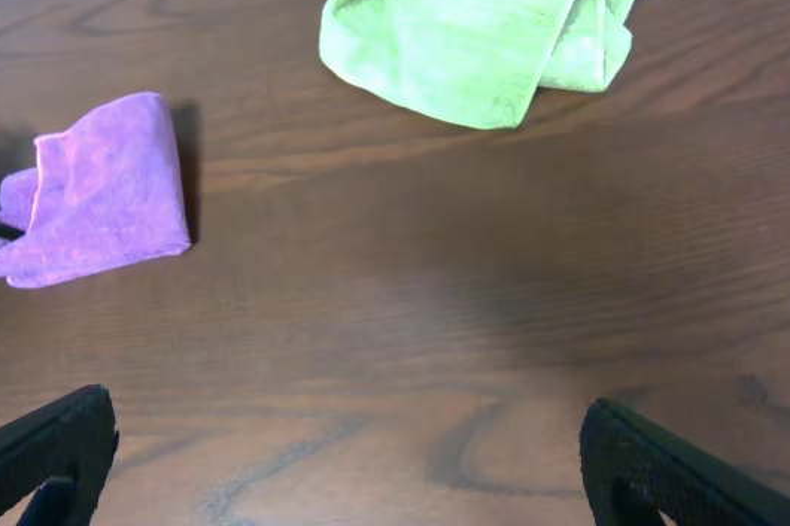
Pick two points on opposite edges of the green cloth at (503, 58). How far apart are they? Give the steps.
Actual size ≈ 22.5 cm
Endpoints: (322, 58), (625, 58)
Size in the image = 625 − 322 = 303 px
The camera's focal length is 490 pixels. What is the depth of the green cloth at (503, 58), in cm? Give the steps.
Depth = focal length × actual size / size in the image = 490 × 22.5 / 303 = 36.4 cm
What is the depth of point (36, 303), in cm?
37.2
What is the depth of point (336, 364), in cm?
30.8
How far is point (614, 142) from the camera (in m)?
0.332
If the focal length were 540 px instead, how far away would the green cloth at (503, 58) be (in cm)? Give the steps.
Depth = focal length × actual size / size in the image = 540 × 22.5 / 303 = 40.1 cm
